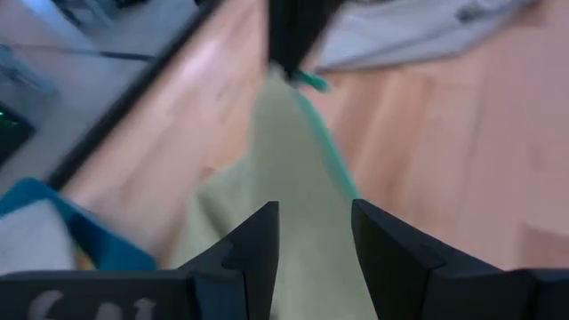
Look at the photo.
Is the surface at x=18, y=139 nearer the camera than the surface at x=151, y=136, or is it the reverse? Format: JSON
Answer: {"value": "surface at x=151, y=136"}
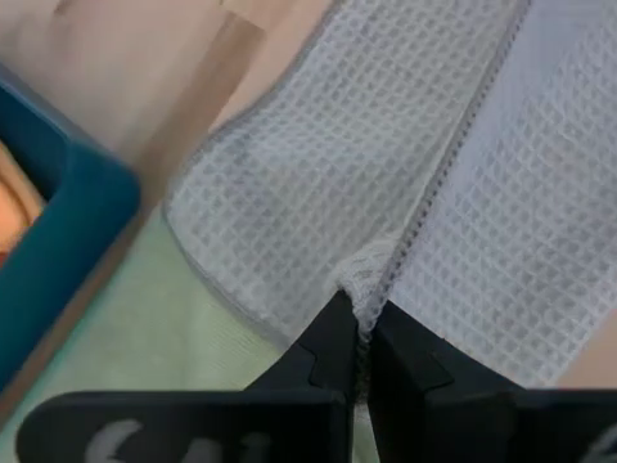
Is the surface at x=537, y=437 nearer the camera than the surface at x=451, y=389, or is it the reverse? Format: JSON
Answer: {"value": "surface at x=537, y=437"}
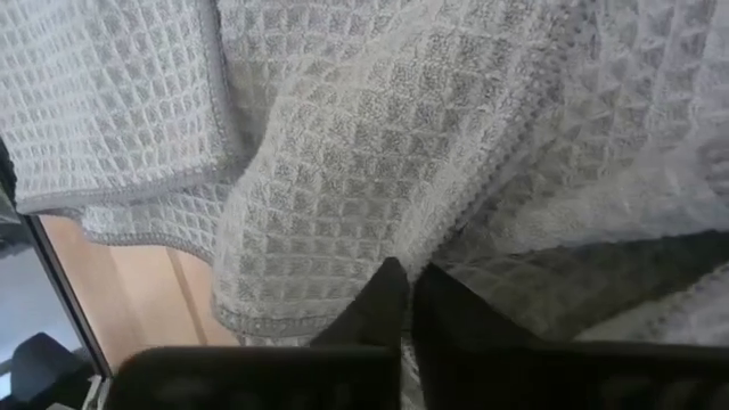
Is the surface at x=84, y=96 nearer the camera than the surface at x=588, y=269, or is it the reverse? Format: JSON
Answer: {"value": "surface at x=588, y=269"}
